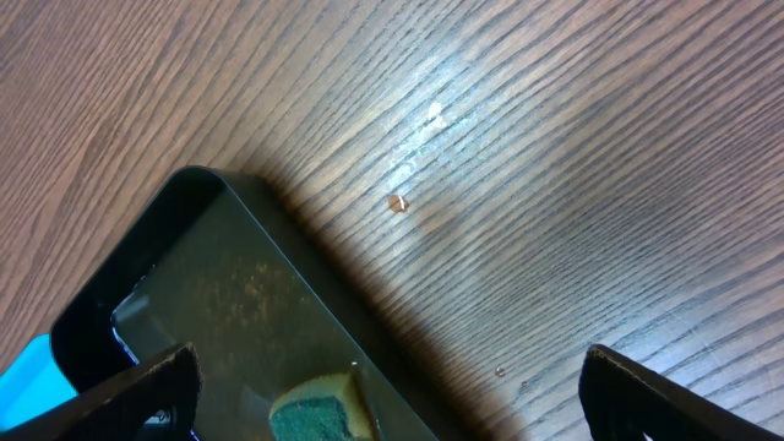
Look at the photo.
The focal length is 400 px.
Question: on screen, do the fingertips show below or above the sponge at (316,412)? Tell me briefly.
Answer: In the picture, the fingertips are above the sponge at (316,412).

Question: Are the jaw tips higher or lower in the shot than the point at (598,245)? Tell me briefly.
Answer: The jaw tips are lower in the shot.

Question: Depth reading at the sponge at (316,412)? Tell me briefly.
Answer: 22.1 centimeters.

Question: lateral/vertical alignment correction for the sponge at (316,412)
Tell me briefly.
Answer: I'd say 4.1 centimeters left and 11.9 centimeters down.

